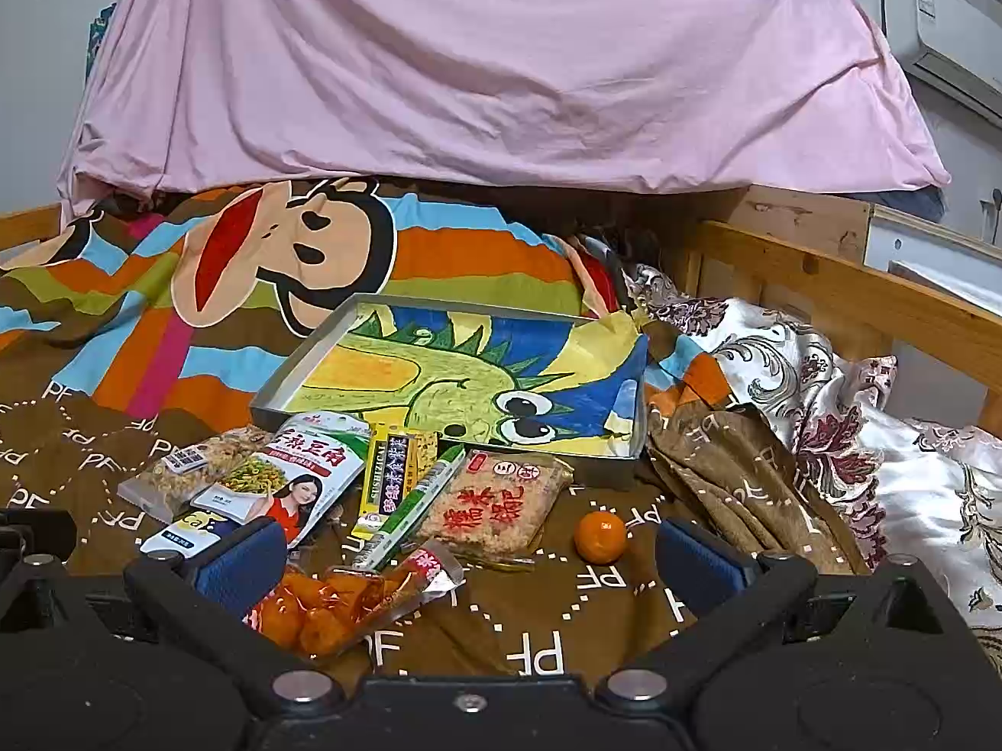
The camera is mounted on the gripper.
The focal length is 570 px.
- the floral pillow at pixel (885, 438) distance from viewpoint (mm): 315
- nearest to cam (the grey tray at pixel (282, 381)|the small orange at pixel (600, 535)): small orange
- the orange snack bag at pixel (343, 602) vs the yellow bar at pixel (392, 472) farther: yellow bar
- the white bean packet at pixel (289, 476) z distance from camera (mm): 393
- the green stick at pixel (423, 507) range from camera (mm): 382
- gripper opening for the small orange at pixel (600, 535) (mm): 36
